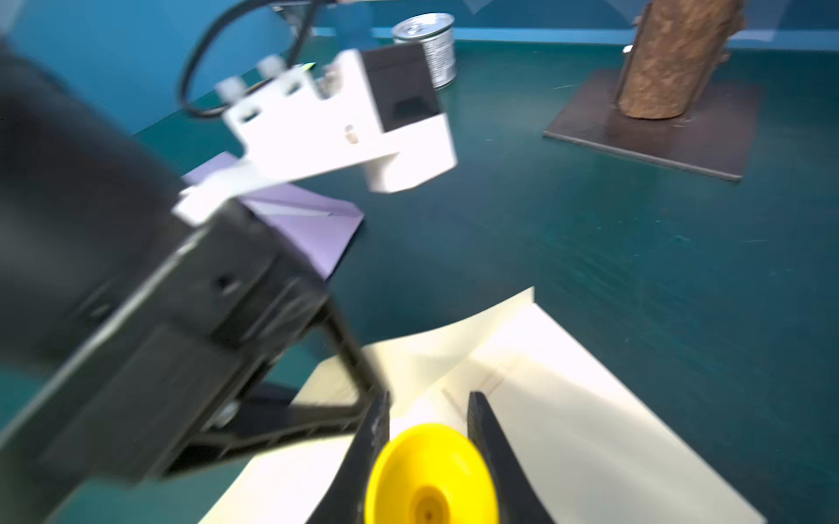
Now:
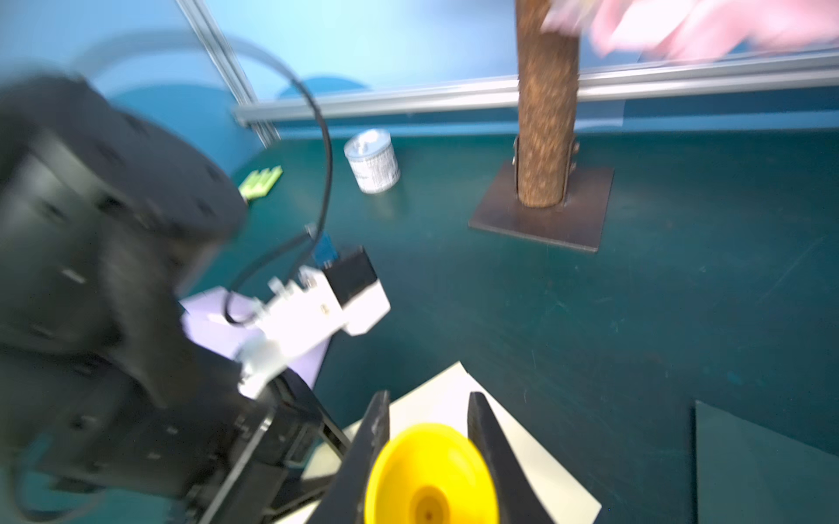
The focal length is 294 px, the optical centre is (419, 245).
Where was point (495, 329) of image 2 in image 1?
[581, 256]
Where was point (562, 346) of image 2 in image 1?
[685, 290]
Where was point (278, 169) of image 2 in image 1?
[310, 64]
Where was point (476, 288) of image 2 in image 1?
[553, 206]
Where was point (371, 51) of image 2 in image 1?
out of view
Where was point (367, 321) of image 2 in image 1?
[427, 166]
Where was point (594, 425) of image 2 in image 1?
[744, 404]
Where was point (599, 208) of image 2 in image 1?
[740, 129]
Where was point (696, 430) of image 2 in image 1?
out of view
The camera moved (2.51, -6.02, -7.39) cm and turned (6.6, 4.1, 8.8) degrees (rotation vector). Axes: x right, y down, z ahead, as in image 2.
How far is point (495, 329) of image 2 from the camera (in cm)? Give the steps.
Same point in image 1: (581, 256)
Lens distortion: small
With the camera's turn undone = (581, 256) rotated by (-6.6, -4.1, -8.8) degrees = (558, 266)
Parallax in x = 558 − 495 = 63 px
Pixels from centre = 558 − 419 = 139 px
Depth = (focal length × move right − pixels from centre × move ahead) ÷ parallax = (294 × 2.51 − 139 × (-7.39)) ÷ 63 = (737.94 − (-1027.21)) ÷ 63 = 1765.15 ÷ 63 = 28.0 cm
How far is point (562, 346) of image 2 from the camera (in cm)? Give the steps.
Same point in image 1: (685, 290)
Lens distortion: small
With the camera's turn undone = (685, 290) rotated by (-6.6, -4.1, -8.8) degrees = (659, 283)
Parallax in x = 659 − 562 = 97 px
Pixels from centre = 659 − 419 = 240 px
Depth = (focal length × move right − pixels from centre × move ahead) ÷ parallax = (294 × 2.51 − 240 × (-7.39)) ÷ 97 = (737.94 − (-1773.6)) ÷ 97 = 2511.54 ÷ 97 = 25.9 cm
